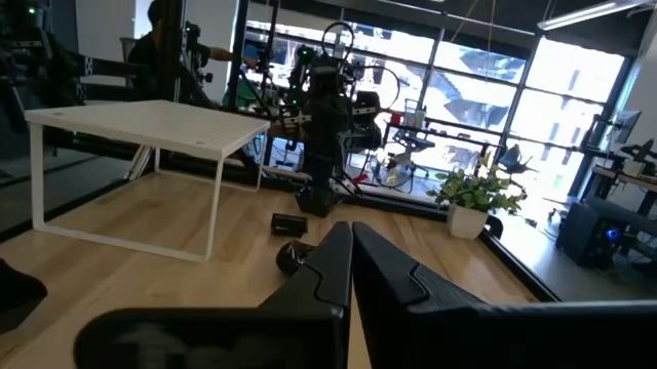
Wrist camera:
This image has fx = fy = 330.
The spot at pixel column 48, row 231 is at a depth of 0.43 m.
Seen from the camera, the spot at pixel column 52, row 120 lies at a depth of 0.38 m.
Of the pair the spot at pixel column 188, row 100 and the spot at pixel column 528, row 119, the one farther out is the spot at pixel column 528, row 119.
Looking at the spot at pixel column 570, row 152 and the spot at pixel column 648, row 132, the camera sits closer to the spot at pixel column 648, row 132.
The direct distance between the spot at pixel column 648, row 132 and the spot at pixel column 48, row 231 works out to 4.81 m.
